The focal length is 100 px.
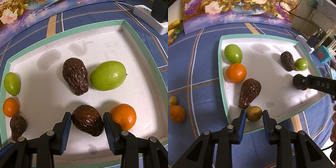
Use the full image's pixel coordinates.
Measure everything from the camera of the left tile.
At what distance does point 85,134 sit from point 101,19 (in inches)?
10.44

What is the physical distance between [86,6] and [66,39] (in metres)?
0.198

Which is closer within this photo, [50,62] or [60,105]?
[60,105]

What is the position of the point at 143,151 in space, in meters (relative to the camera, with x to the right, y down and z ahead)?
(0.051, 0.058, 0.058)

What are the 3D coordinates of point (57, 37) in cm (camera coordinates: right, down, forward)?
(-5.6, -9.7, 18.4)

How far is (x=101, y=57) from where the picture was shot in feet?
0.558

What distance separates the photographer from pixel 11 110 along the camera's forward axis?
140 millimetres

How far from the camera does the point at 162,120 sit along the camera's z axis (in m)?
0.109

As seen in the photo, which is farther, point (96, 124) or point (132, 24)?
point (132, 24)

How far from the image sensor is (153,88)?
0.131 metres

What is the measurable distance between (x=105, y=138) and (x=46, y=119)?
0.098m

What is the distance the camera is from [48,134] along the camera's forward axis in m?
0.072

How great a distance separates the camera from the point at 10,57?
0.241 meters

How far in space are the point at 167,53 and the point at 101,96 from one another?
178mm

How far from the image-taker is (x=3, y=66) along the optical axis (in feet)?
0.768

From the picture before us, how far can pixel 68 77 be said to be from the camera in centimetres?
13.9

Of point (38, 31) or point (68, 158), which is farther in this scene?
point (38, 31)
